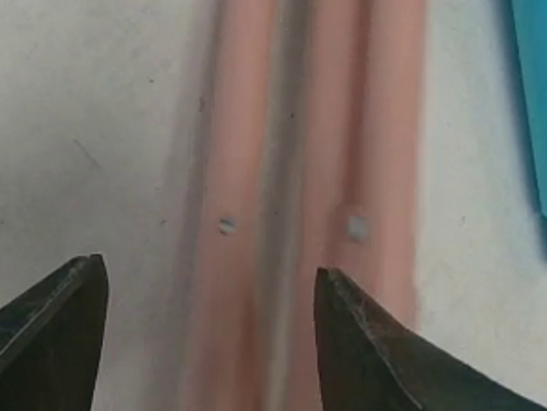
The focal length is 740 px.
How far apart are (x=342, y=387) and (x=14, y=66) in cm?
12.2

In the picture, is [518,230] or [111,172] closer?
[111,172]

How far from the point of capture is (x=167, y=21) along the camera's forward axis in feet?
0.662

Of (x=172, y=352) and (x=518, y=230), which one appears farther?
(x=518, y=230)

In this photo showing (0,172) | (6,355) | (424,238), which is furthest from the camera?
(424,238)

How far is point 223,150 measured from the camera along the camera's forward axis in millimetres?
192

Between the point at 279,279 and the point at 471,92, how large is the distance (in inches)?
3.70

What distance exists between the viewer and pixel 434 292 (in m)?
0.241

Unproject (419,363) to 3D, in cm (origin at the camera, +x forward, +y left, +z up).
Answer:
(9.4, -1.8, -2.0)

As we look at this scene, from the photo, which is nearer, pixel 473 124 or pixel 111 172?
pixel 111 172

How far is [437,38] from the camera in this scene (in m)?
0.244

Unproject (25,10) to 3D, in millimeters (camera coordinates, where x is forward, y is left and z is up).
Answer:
(184, 64, 50)

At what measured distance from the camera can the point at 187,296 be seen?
20.2 centimetres

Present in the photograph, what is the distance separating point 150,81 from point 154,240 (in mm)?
43

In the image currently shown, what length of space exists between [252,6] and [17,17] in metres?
0.062

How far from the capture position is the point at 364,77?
0.647ft

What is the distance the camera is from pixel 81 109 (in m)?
0.191

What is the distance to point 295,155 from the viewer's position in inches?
8.66

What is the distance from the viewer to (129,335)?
196 millimetres

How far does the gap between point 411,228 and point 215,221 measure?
0.165ft

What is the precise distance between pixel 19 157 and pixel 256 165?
0.201 feet

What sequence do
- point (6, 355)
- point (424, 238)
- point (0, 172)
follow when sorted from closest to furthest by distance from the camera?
point (6, 355)
point (0, 172)
point (424, 238)

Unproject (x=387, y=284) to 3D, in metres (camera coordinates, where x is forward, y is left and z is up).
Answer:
(0.184, -0.028, -0.019)
